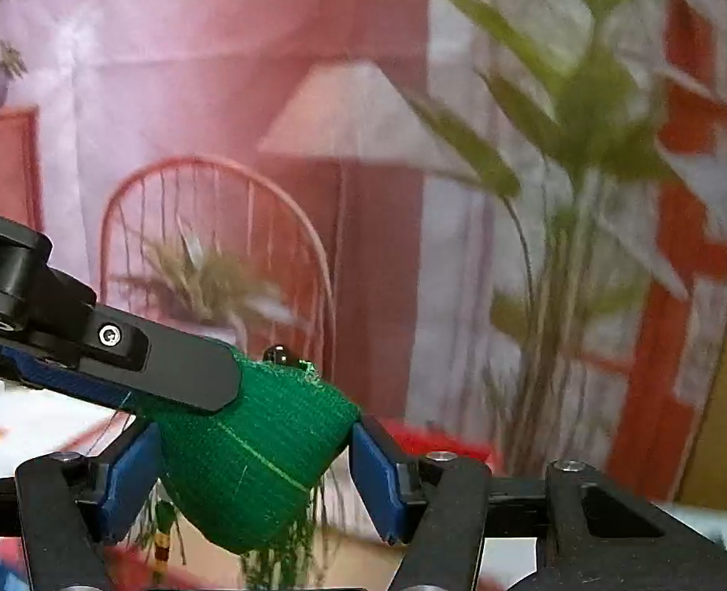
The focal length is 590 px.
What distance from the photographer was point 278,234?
78.4 cm

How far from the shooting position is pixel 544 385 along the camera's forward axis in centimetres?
71.3

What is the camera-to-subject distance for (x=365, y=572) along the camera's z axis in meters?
0.471

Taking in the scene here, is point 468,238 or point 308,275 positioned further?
point 308,275

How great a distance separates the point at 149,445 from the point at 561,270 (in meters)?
0.624

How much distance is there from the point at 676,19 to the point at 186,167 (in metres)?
0.680

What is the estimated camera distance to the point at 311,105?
71.9 centimetres

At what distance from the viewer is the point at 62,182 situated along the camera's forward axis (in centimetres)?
89.0

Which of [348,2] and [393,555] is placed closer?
[393,555]

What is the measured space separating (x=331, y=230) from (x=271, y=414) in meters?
0.635

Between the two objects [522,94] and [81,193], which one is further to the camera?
[81,193]

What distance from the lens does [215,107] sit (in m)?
0.763

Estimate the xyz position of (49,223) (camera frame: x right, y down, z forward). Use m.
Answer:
(-0.544, -0.127, 0.924)

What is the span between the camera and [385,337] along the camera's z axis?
77.7cm

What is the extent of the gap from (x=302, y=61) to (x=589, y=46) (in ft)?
1.168

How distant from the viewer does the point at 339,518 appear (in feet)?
1.688

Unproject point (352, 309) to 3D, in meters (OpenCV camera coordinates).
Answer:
(-0.014, 0.019, 0.780)

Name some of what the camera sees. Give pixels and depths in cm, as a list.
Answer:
- chair (214, 271): 83.3 cm
